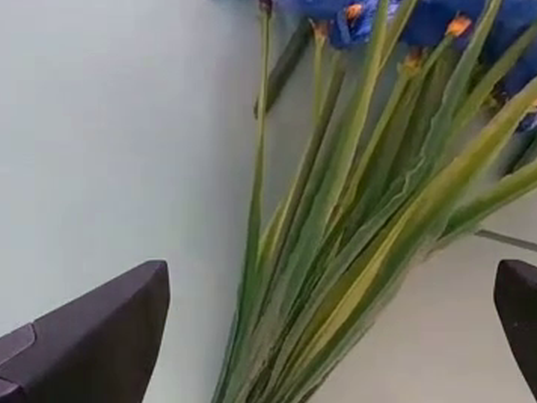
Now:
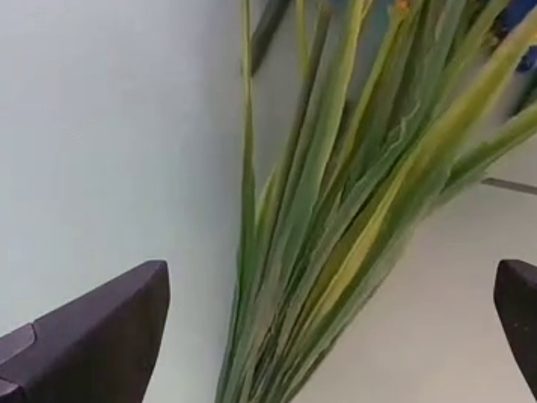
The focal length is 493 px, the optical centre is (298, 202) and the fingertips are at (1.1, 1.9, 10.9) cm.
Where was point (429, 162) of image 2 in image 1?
[428, 212]
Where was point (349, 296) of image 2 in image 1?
[343, 334]
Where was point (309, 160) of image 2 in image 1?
[317, 203]
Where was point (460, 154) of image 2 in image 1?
[458, 207]
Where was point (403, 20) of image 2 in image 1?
[411, 79]
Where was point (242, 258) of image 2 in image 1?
[242, 290]
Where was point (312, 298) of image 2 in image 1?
[308, 334]
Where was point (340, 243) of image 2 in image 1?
[340, 282]
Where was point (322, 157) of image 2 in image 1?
[329, 201]
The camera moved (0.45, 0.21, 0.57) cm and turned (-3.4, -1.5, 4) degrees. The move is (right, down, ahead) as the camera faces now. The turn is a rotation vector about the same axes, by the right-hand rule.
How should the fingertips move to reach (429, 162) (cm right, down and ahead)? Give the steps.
Same point in image 1: (428, 212)
Lens distortion: small, but there's too little parallax to triangulate reliably
Depth ≈ 10.6 cm
Right of the camera = (x - centre x) · depth / focal length = (429 - 298) · 10.6 / 493 = 2.8 cm
Down from the camera = (y - centre y) · depth / focal length = (162 - 202) · 10.6 / 493 = -0.9 cm
Offset = (right, down, depth) - fingertips = (2.8, -0.9, 10.6) - (1.1, 1.9, 10.9) = (1.7, -2.8, -0.3) cm
Would closing now pinch that exact spot? no
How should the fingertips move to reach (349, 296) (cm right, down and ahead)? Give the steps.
Same point in image 1: (343, 334)
Lens distortion: small, but there's too little parallax to triangulate reliably
Depth ≈ 11.8 cm
Right of the camera = (x - centre x) · depth / focal length = (349 - 298) · 11.8 / 493 = 1.2 cm
Down from the camera = (y - centre y) · depth / focal length = (296 - 202) · 11.8 / 493 = 2.2 cm
Offset = (right, down, depth) - fingertips = (1.2, 2.2, 11.8) - (1.1, 1.9, 10.9) = (0.1, 0.3, 0.9) cm
Would closing now pinch that exact spot? maybe
